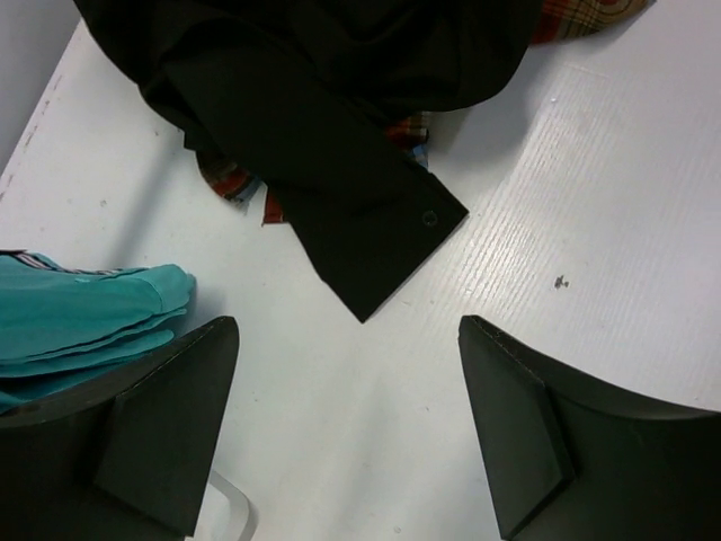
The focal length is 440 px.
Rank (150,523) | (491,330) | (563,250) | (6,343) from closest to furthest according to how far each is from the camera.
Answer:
(150,523) < (491,330) < (6,343) < (563,250)

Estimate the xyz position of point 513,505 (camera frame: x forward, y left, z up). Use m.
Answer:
(0.098, -0.034, -0.051)

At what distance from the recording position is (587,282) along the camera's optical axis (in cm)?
30.2

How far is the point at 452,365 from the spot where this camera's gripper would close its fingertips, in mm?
188

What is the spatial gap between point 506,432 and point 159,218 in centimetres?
39.9

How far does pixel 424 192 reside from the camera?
1.086 ft

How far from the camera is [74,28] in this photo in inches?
21.09

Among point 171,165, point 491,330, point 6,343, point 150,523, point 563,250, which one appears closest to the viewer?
point 150,523

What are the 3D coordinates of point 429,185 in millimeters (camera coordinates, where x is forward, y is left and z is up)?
(331, -50, 68)

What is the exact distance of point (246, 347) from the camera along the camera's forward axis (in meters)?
0.37

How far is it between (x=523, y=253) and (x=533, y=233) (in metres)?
0.02

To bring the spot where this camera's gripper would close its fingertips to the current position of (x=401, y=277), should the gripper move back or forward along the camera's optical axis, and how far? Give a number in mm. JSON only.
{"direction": "forward", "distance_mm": 188}

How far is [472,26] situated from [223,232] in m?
0.26

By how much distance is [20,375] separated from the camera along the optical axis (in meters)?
0.21

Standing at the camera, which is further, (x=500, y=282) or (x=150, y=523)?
(x=500, y=282)

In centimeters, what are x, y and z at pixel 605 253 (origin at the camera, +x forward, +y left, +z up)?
(30.2, -16.7, 1.6)

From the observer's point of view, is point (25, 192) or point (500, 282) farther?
point (25, 192)

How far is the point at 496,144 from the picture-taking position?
0.34m

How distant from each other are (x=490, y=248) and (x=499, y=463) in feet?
0.77

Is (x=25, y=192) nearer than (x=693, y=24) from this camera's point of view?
No

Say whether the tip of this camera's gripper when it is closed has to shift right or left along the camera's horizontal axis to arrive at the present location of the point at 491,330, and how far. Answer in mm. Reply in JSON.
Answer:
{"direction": "right", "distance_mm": 42}

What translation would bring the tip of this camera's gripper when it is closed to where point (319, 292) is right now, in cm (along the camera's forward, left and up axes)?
(20.7, 3.0, 0.3)

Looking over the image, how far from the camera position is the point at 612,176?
0.31 meters

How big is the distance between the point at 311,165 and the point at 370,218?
0.197ft

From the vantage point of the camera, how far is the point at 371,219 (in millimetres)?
345

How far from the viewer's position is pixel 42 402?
0.08 meters

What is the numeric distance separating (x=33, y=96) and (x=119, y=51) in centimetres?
27.9
